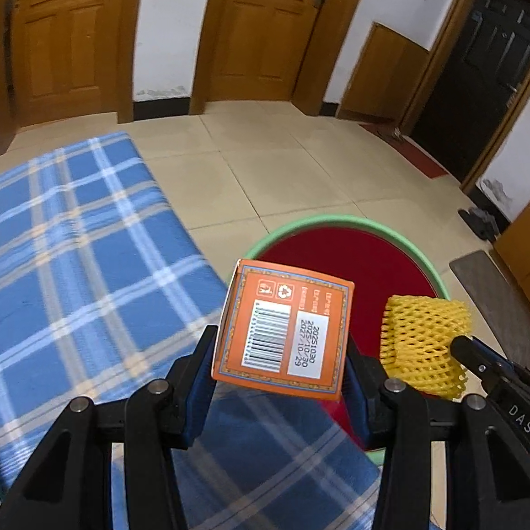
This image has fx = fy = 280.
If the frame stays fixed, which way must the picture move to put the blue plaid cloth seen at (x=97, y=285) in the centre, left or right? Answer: right
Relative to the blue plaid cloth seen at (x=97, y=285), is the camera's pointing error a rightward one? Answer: yes
